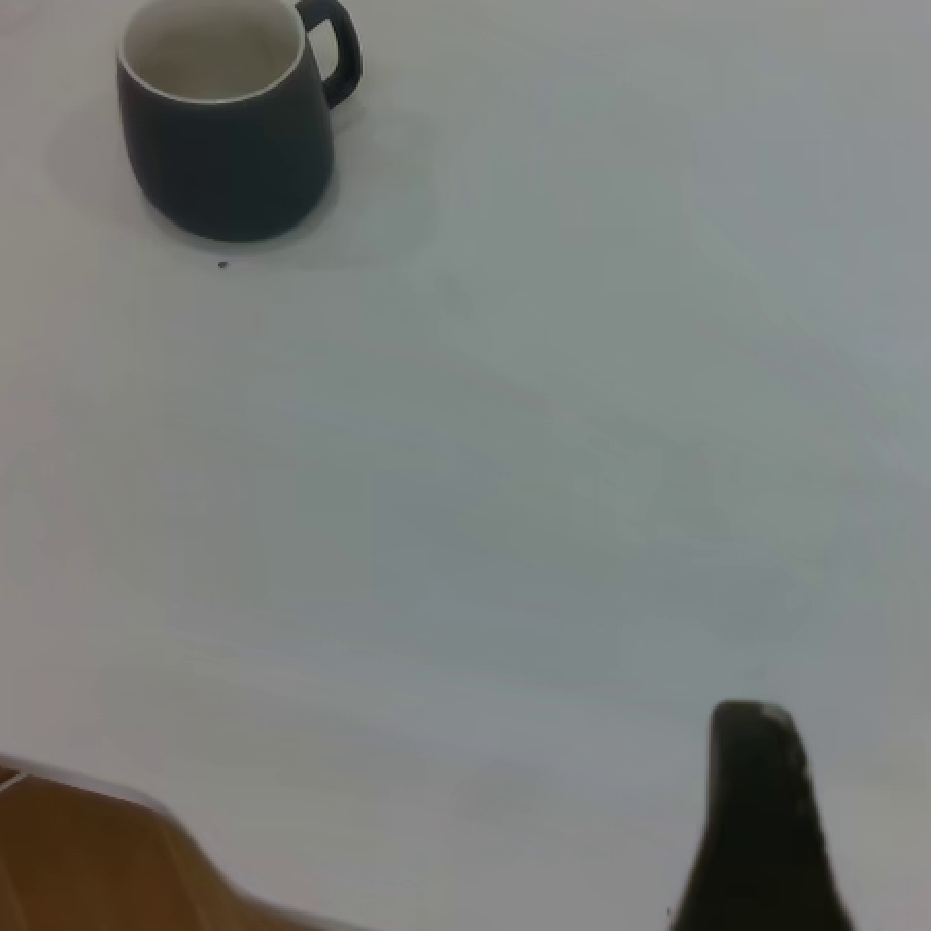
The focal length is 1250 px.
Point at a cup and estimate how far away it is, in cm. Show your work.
Pixel: (227, 97)
Edge pixels: (120, 98), (329, 124)
Size in pixels = √((329 - 120)² + (124 - 98)²) = 211 px
True size ≈ 9.2 cm
Distance from the camera = focal length · true size / size in pixels = 1250 · 9.2 / 211 = 54.5 cm
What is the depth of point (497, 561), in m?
0.518
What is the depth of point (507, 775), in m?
0.472
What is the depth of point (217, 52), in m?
0.580
